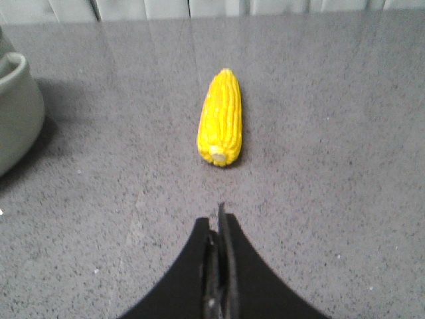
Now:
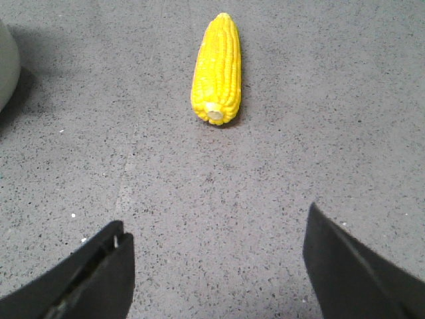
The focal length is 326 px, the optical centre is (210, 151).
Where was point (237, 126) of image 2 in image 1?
[239, 167]
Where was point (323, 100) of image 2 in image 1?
[316, 144]
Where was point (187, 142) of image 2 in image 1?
[193, 181]
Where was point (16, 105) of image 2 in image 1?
[39, 149]
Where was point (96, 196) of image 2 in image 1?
[109, 230]
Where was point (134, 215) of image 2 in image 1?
[143, 248]
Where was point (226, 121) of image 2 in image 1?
[229, 163]
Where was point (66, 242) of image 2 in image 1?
[80, 273]
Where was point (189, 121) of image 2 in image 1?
[195, 163]
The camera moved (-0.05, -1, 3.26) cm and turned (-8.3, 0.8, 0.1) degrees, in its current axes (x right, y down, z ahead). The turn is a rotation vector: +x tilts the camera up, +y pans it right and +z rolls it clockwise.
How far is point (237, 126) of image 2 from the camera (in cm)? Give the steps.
Same point in image 1: (239, 167)
Lens distortion: small
With the camera's turn undone = (239, 167) rotated by (8.3, -0.8, -0.1) degrees = (234, 120)
Shift in y = 120 - 126 = -6 px, too small to triangulate
Depth ≈ 35.0 cm
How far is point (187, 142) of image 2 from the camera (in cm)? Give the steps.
Same point in image 1: (193, 181)
Lens distortion: small
With the camera's turn undone = (193, 181) rotated by (8.3, -0.8, -0.1) degrees = (188, 134)
Shift in y = 134 - 142 = -8 px, too small to triangulate
Depth ≈ 34.0 cm
